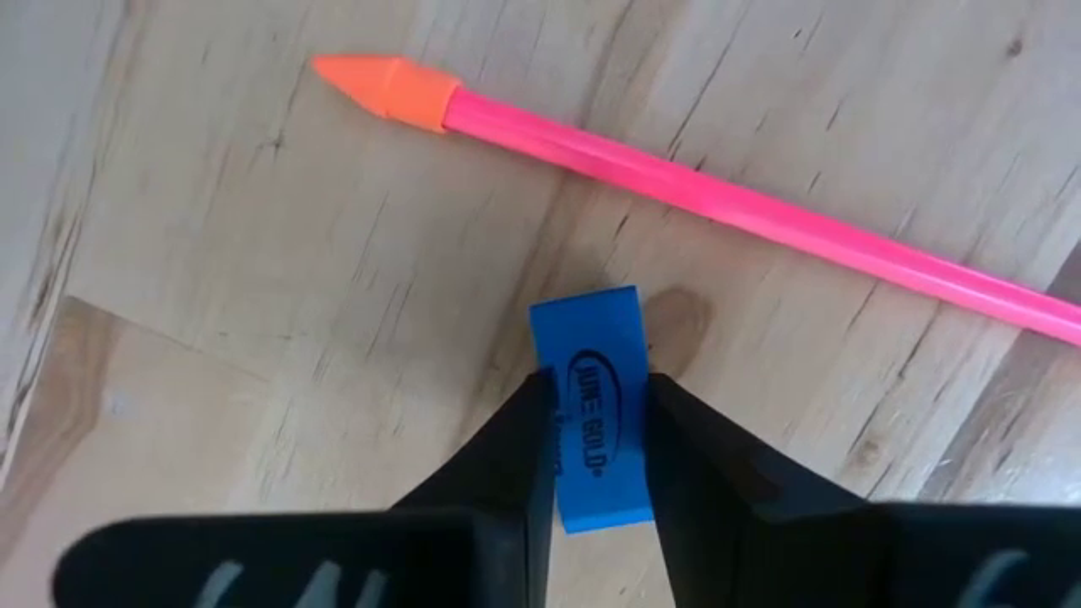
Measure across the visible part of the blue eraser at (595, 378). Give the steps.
True span ≈ 4.0 cm
Edge pixels: (583, 294), (616, 526)
Span in the image = √((616 − 583)² + (526 − 294)²) = 234 px
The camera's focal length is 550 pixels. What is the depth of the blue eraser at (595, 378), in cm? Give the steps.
Distance from the camera = focal length × true span ÷ span in the image = 550 × 4.0 ÷ 234 = 9.4 cm
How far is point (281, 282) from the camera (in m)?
0.095
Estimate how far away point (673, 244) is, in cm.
9.1
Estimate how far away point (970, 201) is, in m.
0.089
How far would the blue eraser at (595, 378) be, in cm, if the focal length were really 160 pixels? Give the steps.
Distance from the camera = focal length × true span ÷ span in the image = 160 × 4.0 ÷ 234 = 2.7 cm
